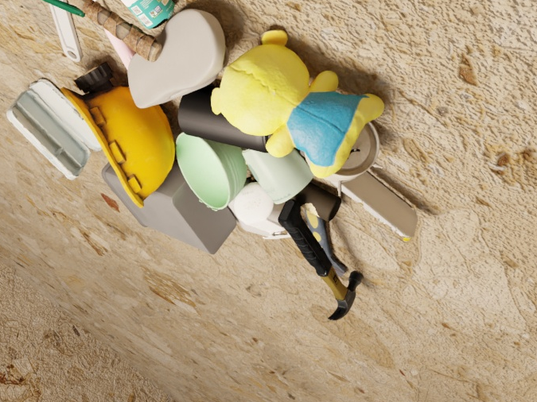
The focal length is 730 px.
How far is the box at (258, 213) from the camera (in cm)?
133.3
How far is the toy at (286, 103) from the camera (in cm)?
98.6
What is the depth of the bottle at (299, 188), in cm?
126.7
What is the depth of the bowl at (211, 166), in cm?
127.5
